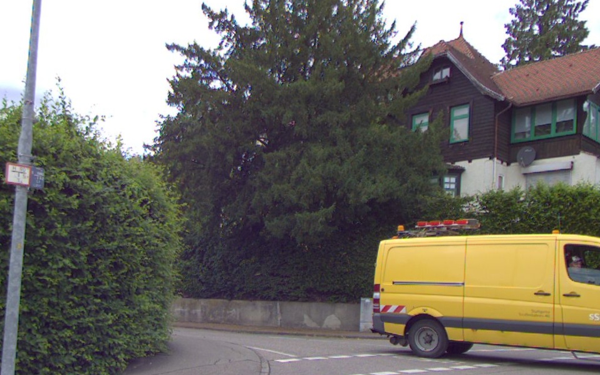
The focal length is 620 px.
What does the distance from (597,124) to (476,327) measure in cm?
2367

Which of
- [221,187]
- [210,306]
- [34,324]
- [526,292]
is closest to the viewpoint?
[34,324]

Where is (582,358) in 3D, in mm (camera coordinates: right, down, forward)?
(5358, 3208, 12810)

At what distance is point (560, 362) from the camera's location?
12069 mm

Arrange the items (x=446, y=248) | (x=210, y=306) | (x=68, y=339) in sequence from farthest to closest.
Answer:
(x=210, y=306) > (x=446, y=248) > (x=68, y=339)

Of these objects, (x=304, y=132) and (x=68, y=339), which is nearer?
(x=68, y=339)

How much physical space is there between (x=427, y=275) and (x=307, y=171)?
25.7ft

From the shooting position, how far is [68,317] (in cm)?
782

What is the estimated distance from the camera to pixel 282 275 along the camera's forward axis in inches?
978

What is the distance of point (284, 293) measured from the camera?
82.0 ft

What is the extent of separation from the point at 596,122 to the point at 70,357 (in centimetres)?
3060

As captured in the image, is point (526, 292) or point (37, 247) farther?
point (526, 292)

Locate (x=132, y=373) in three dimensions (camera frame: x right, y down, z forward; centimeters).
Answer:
(-239, 257, 844)

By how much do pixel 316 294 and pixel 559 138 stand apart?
13.9 m

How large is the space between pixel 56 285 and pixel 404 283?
753cm

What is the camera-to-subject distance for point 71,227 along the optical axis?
26.5ft

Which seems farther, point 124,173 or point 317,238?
point 317,238

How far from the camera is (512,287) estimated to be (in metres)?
12.0

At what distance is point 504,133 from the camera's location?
3252 centimetres

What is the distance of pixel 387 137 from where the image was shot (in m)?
23.8

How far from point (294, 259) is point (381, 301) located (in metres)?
11.8

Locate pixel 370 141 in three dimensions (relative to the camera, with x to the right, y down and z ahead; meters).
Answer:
(2.28, -1.46, 22.02)

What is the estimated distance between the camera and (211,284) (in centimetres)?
2648
